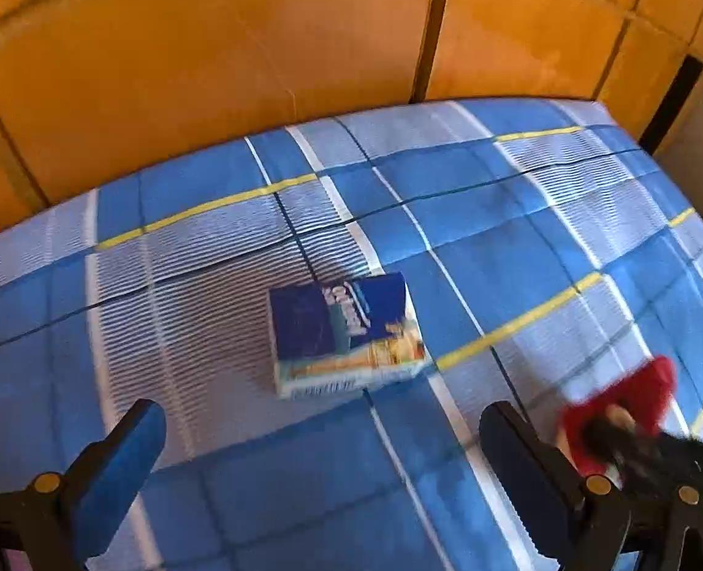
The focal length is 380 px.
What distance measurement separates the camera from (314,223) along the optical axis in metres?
0.245

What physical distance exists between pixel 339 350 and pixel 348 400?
1.26 inches

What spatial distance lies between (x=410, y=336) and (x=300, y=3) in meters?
0.253

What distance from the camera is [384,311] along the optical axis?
189mm

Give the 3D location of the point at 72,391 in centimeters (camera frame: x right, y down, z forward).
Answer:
(-16.0, 6.1, 16.8)

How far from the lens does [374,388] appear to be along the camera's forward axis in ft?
0.636

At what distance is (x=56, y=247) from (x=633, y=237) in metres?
0.490

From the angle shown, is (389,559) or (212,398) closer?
(389,559)

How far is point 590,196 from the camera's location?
0.984ft

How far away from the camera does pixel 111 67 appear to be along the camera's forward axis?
197 mm

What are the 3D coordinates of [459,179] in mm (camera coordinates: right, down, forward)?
(87, -84, 285)

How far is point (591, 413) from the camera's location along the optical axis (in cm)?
16.5

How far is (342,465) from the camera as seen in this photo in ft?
0.563

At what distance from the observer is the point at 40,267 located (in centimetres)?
20.6

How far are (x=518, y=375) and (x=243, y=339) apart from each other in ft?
0.528

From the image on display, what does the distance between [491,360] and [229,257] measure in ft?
0.562

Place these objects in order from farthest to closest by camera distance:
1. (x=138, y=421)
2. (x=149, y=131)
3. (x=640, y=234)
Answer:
(x=640, y=234) > (x=149, y=131) > (x=138, y=421)

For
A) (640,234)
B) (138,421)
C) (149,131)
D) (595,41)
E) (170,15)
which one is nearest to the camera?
(138,421)

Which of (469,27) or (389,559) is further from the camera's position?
(469,27)

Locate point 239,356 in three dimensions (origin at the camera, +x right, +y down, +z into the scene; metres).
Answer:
(-0.060, 0.039, 0.194)

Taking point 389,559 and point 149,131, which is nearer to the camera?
point 389,559

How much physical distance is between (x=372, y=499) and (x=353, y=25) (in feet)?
1.110

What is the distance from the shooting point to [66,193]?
0.834ft
